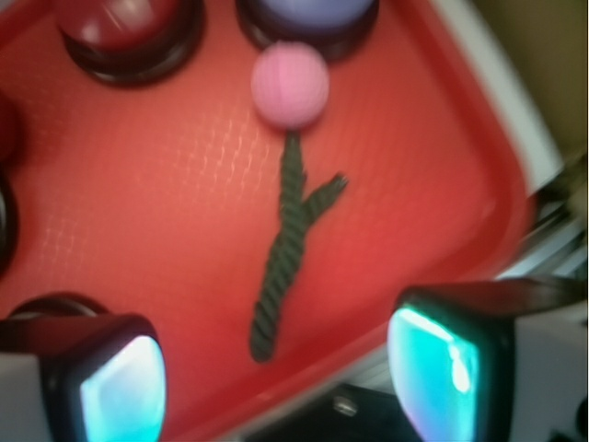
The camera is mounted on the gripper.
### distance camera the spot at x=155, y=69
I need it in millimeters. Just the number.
172

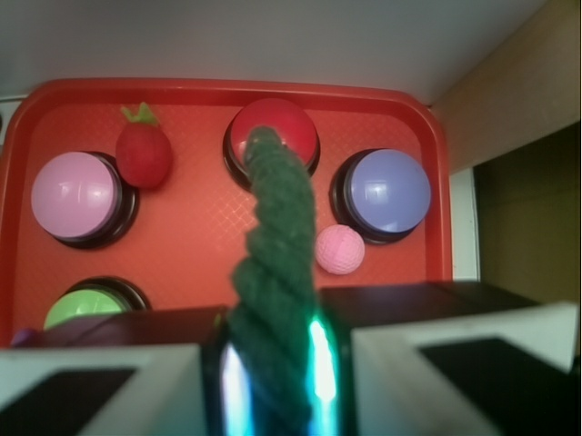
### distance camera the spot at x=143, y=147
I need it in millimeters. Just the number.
237

